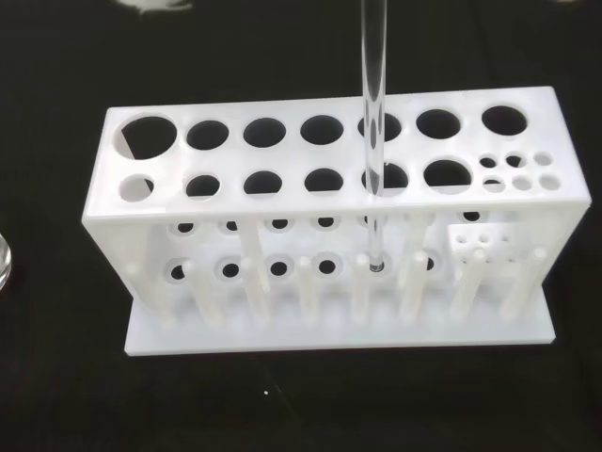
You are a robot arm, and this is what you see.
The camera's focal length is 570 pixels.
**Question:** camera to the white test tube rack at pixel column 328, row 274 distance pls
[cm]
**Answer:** Close to 33.4 centimeters.

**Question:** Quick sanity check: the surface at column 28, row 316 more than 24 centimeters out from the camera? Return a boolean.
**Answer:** True

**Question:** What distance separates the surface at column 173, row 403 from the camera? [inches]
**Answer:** The depth is 11.8 inches.

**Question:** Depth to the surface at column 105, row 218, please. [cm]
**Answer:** Depth: 26.1 centimeters.

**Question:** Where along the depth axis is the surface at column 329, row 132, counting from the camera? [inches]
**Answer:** Roughly 11.8 inches.

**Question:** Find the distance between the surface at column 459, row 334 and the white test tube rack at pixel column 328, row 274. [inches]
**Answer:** About 3.1 inches.

